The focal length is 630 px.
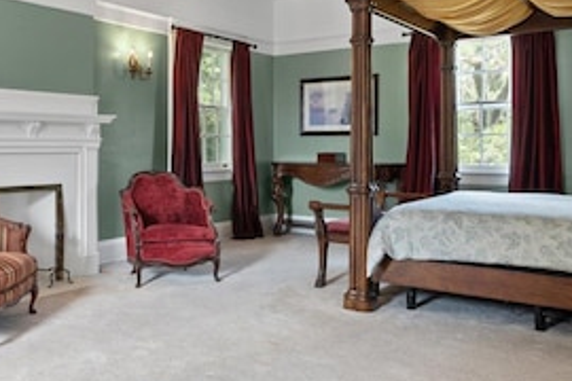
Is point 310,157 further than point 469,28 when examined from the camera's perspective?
Yes

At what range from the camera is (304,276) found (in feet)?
18.3

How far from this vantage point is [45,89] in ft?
16.7

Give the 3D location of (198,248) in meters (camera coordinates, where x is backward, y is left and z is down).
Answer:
(-5.21, 0.75, 0.48)

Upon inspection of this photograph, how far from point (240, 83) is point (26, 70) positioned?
3.14 meters

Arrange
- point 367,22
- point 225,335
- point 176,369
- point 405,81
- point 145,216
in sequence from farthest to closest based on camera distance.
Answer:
point 405,81, point 145,216, point 367,22, point 225,335, point 176,369

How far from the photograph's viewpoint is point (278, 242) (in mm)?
7444

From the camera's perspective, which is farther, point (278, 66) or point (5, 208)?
point (278, 66)

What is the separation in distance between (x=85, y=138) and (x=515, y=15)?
381cm

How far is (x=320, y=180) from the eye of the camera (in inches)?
301

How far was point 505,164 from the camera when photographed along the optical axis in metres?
7.27

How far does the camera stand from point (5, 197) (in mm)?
4937

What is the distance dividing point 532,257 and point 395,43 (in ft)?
13.4

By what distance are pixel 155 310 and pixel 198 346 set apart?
2.69 ft

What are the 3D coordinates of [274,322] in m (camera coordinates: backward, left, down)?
(-4.15, 0.10, 0.84)

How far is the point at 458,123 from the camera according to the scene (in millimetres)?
7453

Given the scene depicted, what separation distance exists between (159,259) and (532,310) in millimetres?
2715

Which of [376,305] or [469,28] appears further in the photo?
[469,28]

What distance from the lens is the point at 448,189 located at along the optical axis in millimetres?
6178

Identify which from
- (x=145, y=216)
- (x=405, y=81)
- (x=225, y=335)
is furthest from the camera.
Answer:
(x=405, y=81)

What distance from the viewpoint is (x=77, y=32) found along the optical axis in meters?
5.37

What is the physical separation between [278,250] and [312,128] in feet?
6.76

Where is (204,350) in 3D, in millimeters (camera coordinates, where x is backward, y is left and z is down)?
(-3536, 473, 882)
